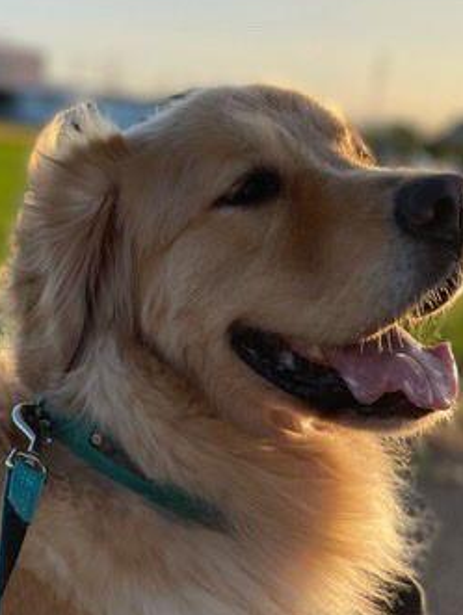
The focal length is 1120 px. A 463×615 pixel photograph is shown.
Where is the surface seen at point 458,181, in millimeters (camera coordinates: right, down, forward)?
(459, -253, 2301)

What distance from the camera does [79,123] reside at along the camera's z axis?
2.48 meters

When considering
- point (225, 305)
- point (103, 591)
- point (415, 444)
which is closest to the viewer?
point (103, 591)

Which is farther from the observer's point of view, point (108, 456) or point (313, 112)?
point (313, 112)

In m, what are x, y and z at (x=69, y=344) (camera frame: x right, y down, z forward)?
(-0.32, 0.07, 2.22)

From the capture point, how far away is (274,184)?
8.02 feet

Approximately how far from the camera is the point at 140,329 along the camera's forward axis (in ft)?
7.49

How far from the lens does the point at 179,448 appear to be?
216 centimetres

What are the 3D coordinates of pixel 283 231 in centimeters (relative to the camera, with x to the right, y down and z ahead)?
(11, -16, 238)

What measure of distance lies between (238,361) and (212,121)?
549 millimetres

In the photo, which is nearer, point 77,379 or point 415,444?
point 77,379

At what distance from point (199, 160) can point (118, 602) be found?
97cm

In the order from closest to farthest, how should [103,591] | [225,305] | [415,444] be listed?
[103,591] → [225,305] → [415,444]

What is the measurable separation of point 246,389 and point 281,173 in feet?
1.61

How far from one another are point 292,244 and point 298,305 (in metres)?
0.14

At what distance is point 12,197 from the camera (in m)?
23.5

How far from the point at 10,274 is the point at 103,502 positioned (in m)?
0.54

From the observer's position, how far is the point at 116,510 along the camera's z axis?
2059 mm

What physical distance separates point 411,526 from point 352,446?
10.8 inches

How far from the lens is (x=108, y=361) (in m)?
2.21

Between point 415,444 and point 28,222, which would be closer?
point 28,222

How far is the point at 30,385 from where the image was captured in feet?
7.26

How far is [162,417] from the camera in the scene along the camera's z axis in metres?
2.17
